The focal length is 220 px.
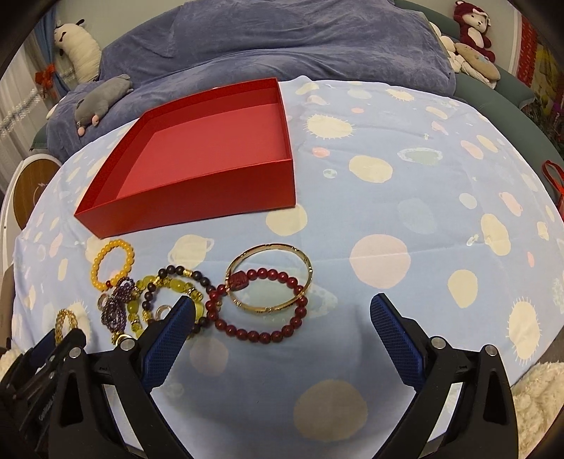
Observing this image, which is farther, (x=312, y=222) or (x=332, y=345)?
(x=312, y=222)

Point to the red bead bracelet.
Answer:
(265,337)

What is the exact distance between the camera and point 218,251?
0.565 feet

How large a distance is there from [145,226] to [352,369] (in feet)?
0.711

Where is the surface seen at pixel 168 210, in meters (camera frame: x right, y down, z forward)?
(-0.101, -0.024, 0.173)

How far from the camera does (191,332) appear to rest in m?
0.134

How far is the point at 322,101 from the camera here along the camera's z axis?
0.300 m

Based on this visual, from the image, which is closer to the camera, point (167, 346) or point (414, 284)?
point (167, 346)

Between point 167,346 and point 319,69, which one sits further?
point 319,69

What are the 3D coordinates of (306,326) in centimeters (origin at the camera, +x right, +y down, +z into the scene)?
(1.5, 5.8, 13.4)

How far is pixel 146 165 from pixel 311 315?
296mm

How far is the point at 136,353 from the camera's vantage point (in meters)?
0.061

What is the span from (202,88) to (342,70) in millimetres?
574

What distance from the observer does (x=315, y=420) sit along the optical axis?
0.324ft

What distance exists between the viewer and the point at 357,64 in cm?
66.1

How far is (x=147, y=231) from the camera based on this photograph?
0.629ft

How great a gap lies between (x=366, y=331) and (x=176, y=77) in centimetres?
125.1

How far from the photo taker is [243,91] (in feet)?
0.952
